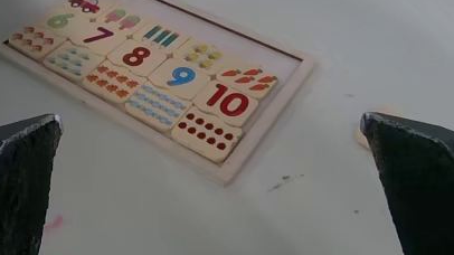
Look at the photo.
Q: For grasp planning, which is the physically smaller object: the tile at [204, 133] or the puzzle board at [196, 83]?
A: The tile.
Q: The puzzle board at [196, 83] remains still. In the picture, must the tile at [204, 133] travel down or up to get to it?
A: Up.
